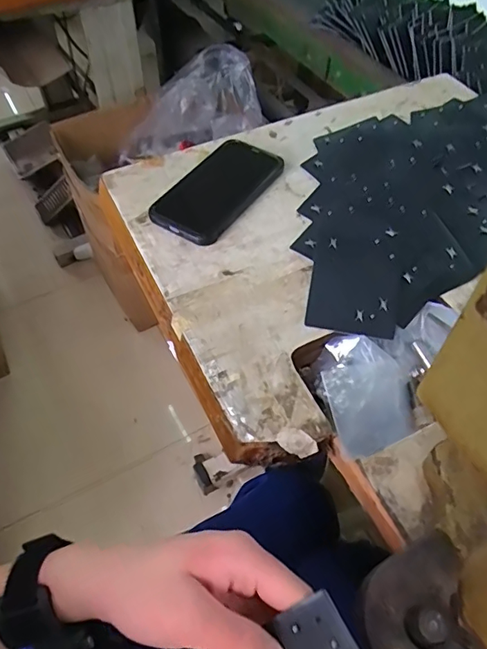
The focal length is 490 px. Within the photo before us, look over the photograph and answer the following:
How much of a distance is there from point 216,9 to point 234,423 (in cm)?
214.1

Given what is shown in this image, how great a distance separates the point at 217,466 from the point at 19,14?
3.442 feet

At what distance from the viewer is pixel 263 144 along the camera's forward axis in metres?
0.584

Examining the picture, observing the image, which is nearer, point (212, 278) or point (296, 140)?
point (212, 278)

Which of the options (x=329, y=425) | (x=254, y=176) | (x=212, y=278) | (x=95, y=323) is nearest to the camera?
(x=329, y=425)

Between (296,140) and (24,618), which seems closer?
(24,618)

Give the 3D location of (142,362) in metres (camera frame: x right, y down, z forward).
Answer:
(-0.318, 0.121, 1.547)

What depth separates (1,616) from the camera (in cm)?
27.1

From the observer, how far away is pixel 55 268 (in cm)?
153.1

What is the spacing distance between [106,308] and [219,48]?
2.619 feet

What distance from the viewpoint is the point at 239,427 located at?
0.366m

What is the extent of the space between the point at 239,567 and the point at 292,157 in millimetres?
437

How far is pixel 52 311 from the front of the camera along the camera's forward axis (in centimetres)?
151.7

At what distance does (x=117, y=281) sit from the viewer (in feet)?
4.057

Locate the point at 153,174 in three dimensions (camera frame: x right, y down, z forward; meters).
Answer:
(-0.098, -0.164, 0.537)

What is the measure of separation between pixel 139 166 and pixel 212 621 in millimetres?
458

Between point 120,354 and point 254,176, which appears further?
point 120,354

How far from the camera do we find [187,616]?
242 millimetres

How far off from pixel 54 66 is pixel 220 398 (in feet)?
3.584

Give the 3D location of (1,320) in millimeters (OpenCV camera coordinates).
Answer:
(-732, -14, 1479)

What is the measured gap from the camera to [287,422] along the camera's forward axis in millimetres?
366

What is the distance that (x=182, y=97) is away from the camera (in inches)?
42.24

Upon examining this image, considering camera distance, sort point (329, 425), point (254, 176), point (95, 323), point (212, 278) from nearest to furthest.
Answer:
point (329, 425)
point (212, 278)
point (254, 176)
point (95, 323)
